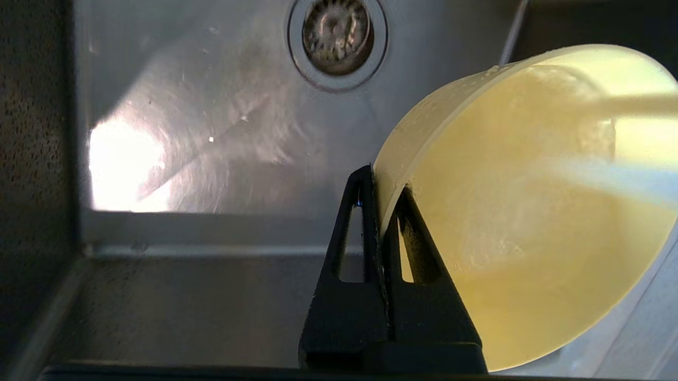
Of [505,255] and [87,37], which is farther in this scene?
[87,37]

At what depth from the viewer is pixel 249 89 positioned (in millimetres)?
342

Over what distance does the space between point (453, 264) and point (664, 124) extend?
99 millimetres

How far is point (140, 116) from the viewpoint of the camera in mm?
313

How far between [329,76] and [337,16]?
5.9 centimetres

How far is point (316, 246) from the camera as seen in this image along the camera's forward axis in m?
0.446

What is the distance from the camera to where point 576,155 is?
15.1cm

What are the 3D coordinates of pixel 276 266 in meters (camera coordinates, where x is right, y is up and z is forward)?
(-0.072, -0.084, 0.404)

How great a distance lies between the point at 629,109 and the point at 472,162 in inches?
2.36

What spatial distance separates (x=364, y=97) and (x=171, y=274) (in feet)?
0.937

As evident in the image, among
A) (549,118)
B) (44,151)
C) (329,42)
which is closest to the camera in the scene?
(549,118)

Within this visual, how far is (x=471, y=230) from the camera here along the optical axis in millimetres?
168

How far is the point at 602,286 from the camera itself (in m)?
0.149

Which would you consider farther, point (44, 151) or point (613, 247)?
point (44, 151)

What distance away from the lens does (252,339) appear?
32.0 centimetres

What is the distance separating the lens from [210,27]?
1.012 feet

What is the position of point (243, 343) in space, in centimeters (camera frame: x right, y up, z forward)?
(-8.6, -13.7, 31.5)

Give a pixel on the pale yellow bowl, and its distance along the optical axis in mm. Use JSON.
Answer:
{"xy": [529, 212], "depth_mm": 166}
